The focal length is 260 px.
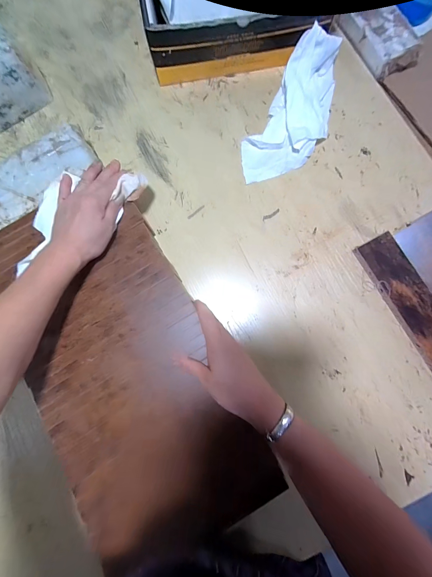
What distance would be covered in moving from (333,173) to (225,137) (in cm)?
20.3

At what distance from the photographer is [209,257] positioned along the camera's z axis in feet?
1.41

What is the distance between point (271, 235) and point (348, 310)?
0.572 ft

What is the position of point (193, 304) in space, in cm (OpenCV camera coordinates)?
(-3.1, 2.2, 36.6)

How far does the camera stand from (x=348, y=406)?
391 mm

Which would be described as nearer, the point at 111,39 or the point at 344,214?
the point at 344,214

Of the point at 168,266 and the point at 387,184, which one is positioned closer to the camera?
the point at 168,266

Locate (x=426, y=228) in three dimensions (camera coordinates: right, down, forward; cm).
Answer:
(33.0, -9.3, 40.5)

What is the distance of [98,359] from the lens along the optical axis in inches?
13.99

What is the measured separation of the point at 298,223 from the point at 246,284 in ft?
0.45

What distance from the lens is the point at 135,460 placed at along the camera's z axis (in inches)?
13.30

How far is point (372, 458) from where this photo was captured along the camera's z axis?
14.85 inches

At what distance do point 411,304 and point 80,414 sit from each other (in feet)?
1.66

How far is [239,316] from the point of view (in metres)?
0.42

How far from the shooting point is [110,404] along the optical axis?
346 mm

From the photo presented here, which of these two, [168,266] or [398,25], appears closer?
[168,266]

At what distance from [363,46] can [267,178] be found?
1.029ft

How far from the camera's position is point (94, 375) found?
352 millimetres

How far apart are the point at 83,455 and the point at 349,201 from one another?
558 mm

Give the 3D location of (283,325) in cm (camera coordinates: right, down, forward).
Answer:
(10.8, 5.8, 41.2)

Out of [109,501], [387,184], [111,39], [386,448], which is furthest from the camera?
[111,39]

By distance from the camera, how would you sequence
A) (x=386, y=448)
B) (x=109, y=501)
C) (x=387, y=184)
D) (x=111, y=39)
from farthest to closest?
(x=111, y=39), (x=387, y=184), (x=386, y=448), (x=109, y=501)

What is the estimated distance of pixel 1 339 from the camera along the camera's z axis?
263 mm
